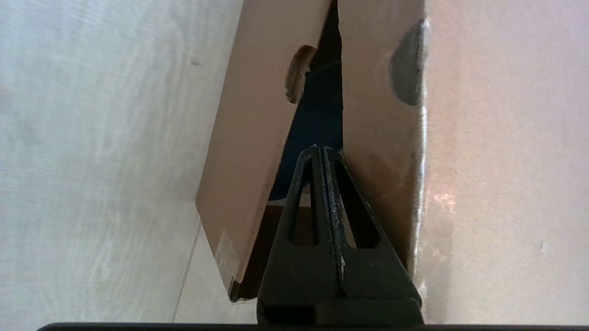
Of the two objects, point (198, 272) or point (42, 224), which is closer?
point (42, 224)

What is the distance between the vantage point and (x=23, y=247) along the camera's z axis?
25.6 centimetres

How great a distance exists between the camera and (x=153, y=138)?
267 mm

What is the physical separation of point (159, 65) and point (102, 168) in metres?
0.103

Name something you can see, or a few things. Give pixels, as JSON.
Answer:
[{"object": "box wall", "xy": [248, 138]}, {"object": "dark blue shoe", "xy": [317, 119]}]

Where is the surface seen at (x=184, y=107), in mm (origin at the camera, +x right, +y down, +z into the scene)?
(-100, -56, 268)

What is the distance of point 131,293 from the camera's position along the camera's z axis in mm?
319

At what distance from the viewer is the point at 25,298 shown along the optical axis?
0.900 ft

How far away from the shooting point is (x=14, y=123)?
0.216 metres

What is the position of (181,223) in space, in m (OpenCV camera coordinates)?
(-0.120, 0.057, 0.316)

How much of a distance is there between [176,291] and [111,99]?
224 millimetres

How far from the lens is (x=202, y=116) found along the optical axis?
0.279 metres

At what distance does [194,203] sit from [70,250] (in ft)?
0.385

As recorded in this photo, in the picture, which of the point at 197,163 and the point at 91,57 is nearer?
the point at 91,57

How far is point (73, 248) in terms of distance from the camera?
10.85 inches

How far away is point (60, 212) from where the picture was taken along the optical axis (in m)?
0.257
